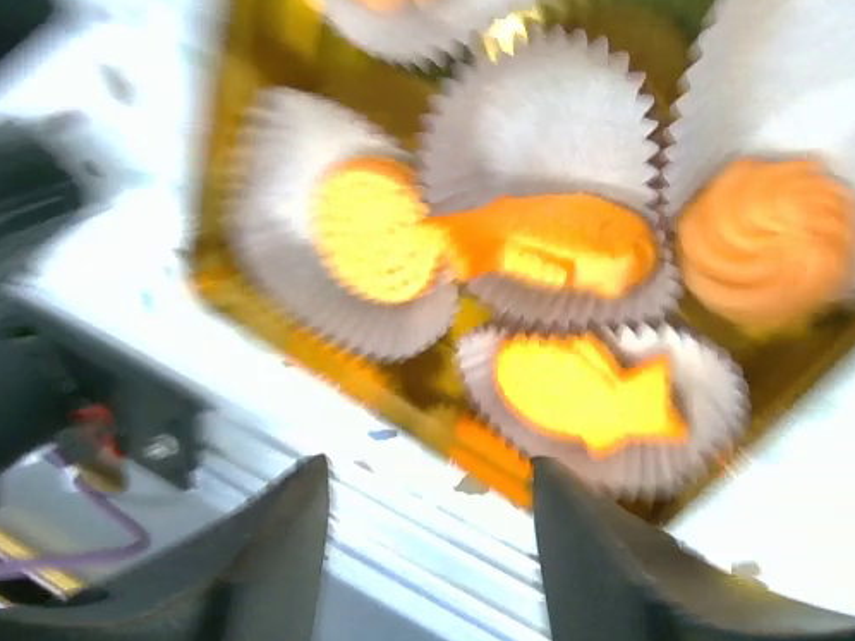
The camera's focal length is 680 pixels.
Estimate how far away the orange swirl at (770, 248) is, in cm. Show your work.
Physical size ≈ 3.9 cm
Edges: (770, 162), (770, 327)
Size in pixels = 327 - 162 = 165 px
Distance from the camera = focal length · physical size / size in pixels = 680 · 3.9 / 165 = 16.1 cm
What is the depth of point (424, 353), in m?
0.227
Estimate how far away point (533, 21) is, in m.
0.167
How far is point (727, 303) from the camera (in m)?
0.165
